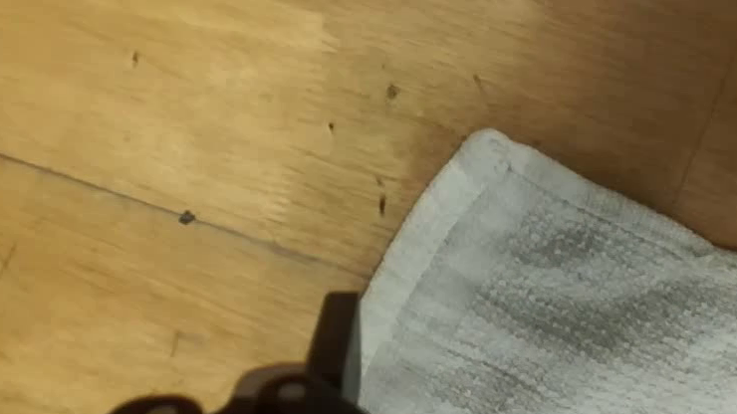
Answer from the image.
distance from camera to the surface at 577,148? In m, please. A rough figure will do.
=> That's 0.23m.
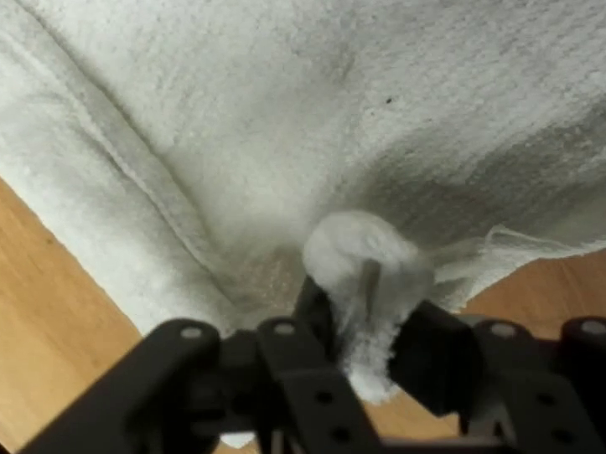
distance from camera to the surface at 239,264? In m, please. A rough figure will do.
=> That's 0.21m.
